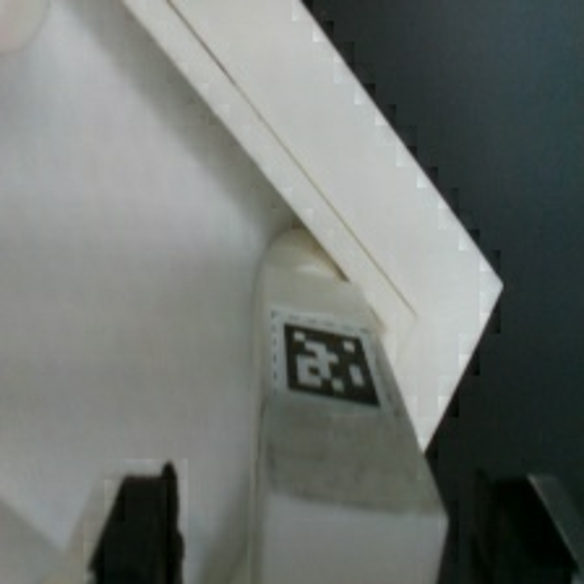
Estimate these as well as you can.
If I'm looking through this camera, how far away is the spot at pixel (123, 415)?
=> 159 millimetres
How long would a straight line from the spot at pixel (74, 243) to the leg at pixel (332, 392) be?
=> 106 millimetres
Distance of the spot at pixel (428, 379) from the lens?
=> 136 millimetres
How far off is the spot at pixel (178, 342) from the spot at pixel (368, 272)?
=> 74 millimetres
Estimate the real-world distance between the spot at pixel (368, 355) and the spot at pixel (358, 181).
=> 35 millimetres
